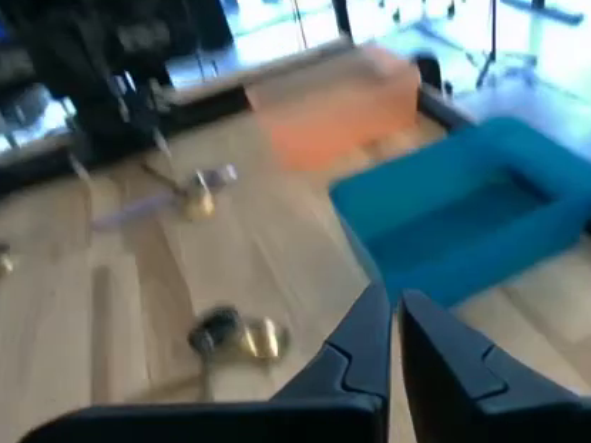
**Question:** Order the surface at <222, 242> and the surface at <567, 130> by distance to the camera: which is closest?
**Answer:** The surface at <222, 242>.

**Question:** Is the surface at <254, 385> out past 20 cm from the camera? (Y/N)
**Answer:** Y.

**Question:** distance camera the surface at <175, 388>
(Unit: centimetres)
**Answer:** 35.1 cm.

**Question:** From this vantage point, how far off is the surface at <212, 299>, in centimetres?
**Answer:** 41.1 cm.

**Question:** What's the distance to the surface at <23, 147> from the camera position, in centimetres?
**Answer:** 73.5 cm.

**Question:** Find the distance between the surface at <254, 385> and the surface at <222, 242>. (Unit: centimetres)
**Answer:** 16.9 cm.

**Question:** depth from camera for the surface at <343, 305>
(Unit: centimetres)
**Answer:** 36.7 cm.

